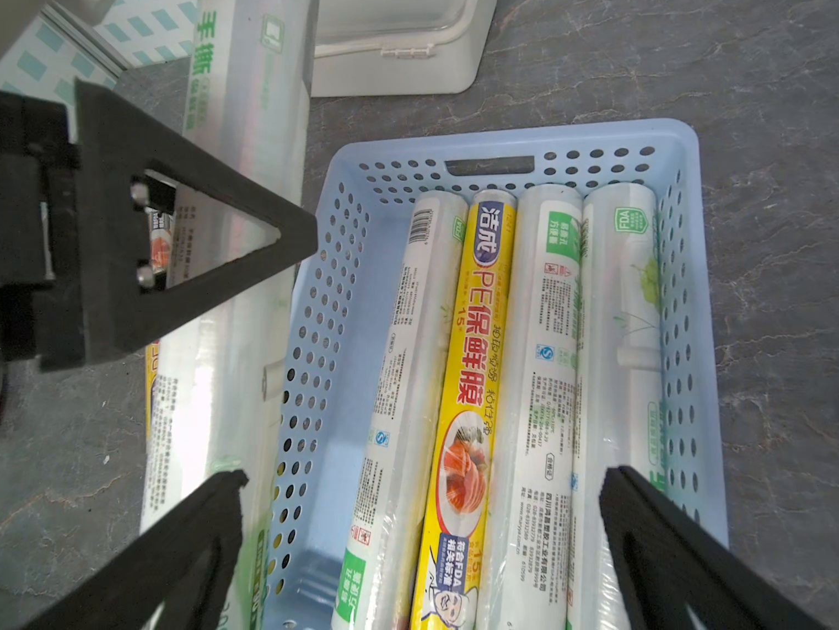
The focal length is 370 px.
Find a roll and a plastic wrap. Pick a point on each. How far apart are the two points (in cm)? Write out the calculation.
Roll: at (619, 352), depth ≈ 22.7 cm
Plastic wrap: at (527, 527), depth ≈ 20.8 cm
Difference in the image plane ≈ 10.8 cm
Depth difference = 22.7 - 20.8 = 1.9 cm
Straight-line distance = √(difference in the image plane² + depth difference²) = √(10.8² + 1.9²) = 11.0 cm
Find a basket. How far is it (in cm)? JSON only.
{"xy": [380, 173], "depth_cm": 31.8}
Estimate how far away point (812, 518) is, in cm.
20.9
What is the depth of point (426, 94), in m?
0.416
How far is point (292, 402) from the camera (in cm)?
26.6
